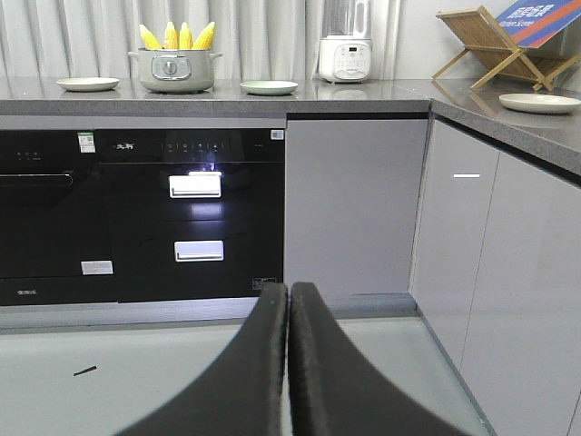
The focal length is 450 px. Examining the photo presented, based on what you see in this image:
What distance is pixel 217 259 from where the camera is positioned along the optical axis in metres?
1.60

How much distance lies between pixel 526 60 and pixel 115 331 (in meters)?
1.73

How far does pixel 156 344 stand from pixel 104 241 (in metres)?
0.40

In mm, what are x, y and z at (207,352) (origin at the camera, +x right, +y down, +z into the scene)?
(-289, 510, 1541)

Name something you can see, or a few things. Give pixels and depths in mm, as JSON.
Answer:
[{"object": "wooden rack", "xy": [490, 45], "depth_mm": 1693}, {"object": "grey cabinet", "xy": [355, 210], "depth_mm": 1568}]

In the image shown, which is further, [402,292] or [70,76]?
[70,76]

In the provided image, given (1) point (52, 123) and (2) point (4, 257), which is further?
(2) point (4, 257)

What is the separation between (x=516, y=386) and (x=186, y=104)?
1.15 metres

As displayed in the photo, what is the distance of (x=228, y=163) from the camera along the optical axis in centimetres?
147.5

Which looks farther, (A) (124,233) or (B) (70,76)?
(B) (70,76)

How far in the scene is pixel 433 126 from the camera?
4.742 ft

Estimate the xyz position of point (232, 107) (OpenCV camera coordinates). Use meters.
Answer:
(-0.184, -0.296, 1.396)

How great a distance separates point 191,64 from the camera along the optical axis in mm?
1445

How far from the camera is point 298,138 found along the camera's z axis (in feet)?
4.78

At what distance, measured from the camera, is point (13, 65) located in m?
1.91

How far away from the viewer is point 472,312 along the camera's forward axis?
121.0 centimetres

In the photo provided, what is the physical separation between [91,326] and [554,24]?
191.5cm

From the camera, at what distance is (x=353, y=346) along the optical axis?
85 millimetres
